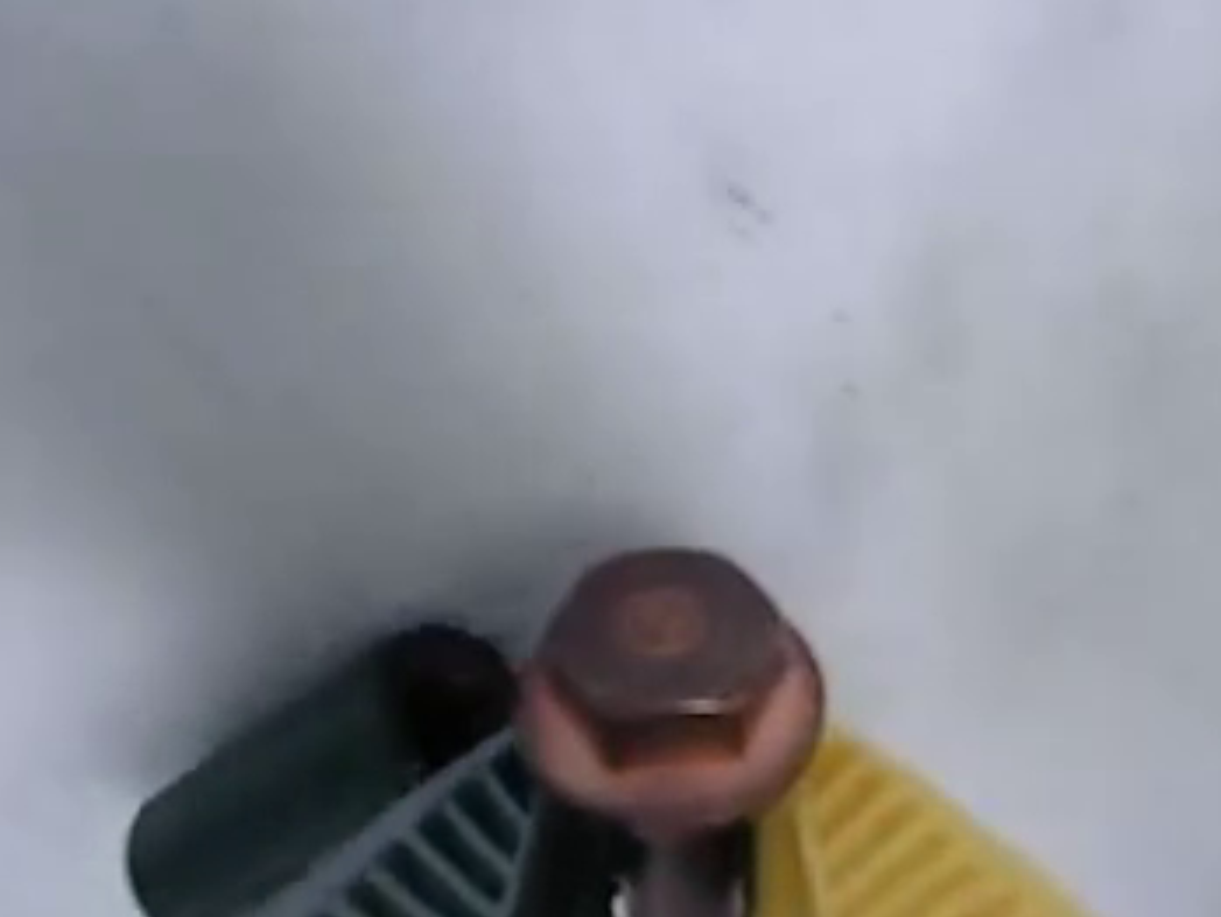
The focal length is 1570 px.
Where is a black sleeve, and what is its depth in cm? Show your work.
Pixel: (292, 778)
Edge pixels: (140, 904), (488, 639)
Size in pixels = sqrt((488 - 140)**2 + (904 - 639)**2) = 437 px
Actual size ~ 3.9 cm
Depth = focal length * actual size / size in pixels = 1570 * 3.9 / 437 = 14.0 cm
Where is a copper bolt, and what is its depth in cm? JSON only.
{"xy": [669, 701], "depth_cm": 10.9}
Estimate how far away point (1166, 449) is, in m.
0.122
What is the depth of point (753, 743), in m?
0.111
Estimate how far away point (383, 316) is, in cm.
11.6
